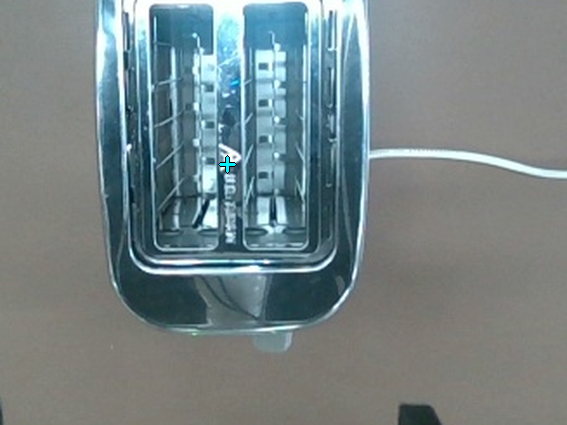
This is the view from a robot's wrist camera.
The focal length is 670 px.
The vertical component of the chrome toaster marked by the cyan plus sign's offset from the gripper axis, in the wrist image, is 0.040 m up.
